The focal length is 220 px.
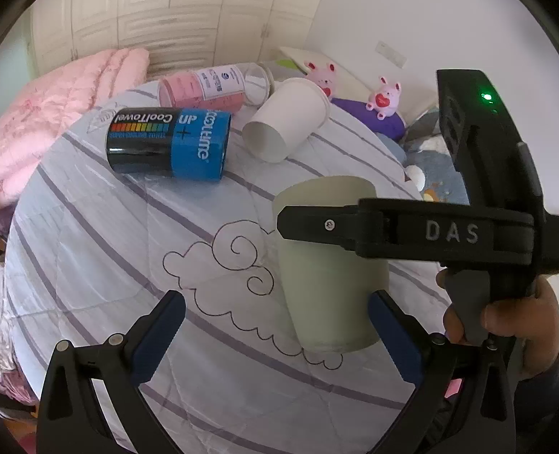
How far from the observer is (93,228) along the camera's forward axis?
0.470 ft

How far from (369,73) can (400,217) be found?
4.833 feet

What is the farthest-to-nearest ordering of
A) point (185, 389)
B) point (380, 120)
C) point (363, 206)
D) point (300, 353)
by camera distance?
point (380, 120), point (300, 353), point (185, 389), point (363, 206)

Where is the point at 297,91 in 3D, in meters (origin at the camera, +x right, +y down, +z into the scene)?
(0.020, -0.147, 0.208)

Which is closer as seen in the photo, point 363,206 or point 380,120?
point 363,206

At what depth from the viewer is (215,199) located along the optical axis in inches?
7.45

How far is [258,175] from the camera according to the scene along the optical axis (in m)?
0.215

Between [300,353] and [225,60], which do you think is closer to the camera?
[300,353]

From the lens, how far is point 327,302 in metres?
0.118

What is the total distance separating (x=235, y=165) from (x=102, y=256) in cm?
15.2

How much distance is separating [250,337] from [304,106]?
0.722 ft

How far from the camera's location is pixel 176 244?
0.161 metres

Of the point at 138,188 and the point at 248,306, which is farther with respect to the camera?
the point at 138,188

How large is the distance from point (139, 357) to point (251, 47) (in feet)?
6.708

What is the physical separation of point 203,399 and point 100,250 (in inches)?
5.52

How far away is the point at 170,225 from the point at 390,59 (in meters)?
1.402

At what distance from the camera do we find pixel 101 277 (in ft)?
0.421

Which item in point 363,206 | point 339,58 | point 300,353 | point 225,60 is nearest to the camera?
point 363,206

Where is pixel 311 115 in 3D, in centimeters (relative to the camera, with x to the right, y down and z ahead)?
(3.5, -12.0, 21.8)

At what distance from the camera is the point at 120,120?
0.437 feet

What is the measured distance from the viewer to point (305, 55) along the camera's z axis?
119.6 cm

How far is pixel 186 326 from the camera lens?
13.3 centimetres

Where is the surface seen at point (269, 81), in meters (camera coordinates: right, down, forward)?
(-0.011, -0.181, 0.234)
